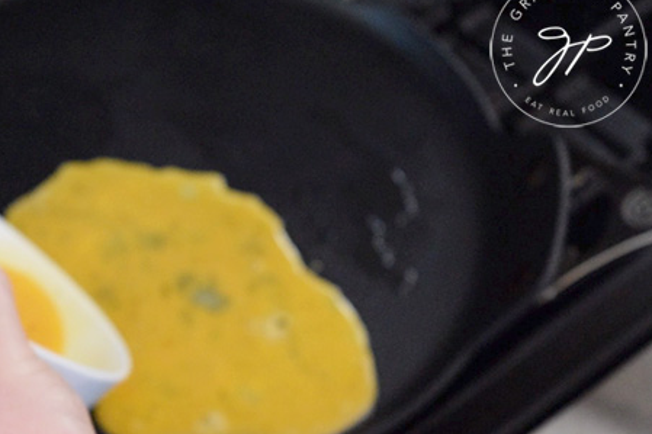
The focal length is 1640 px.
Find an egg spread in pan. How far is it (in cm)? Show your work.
Location: (204, 306)
Edge pixels: (53, 176), (340, 431)
Apparent span = √((340 - 53)² + (431 - 176)²) = 384 px
True span ≈ 14.0 cm
Depth = focal length × true span / apparent span = 1640 × 14.0 / 384 = 59.8 cm
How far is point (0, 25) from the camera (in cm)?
63.4
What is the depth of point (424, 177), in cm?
61.9
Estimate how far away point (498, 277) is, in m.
0.59
